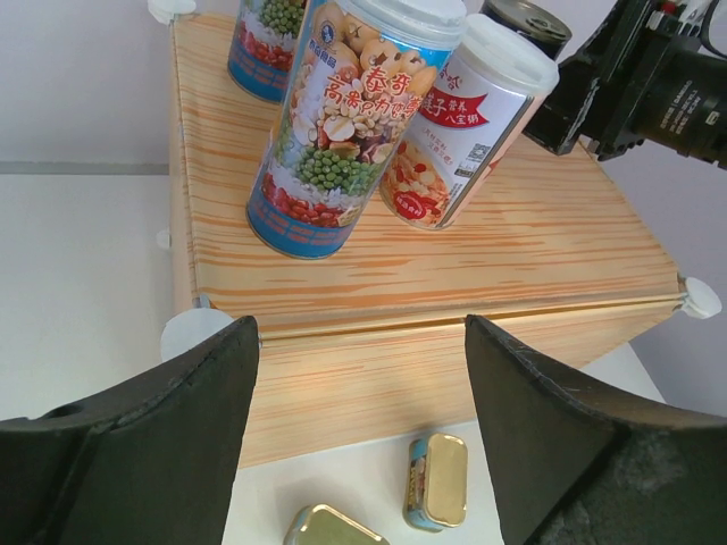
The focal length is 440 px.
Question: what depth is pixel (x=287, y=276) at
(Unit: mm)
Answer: 244mm

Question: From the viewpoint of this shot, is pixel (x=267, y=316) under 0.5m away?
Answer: yes

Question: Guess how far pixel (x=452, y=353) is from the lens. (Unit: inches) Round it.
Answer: 12in

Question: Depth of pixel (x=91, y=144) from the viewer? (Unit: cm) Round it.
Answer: 60cm

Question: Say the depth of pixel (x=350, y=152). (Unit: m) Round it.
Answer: 0.20m

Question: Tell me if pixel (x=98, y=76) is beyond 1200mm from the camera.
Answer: no

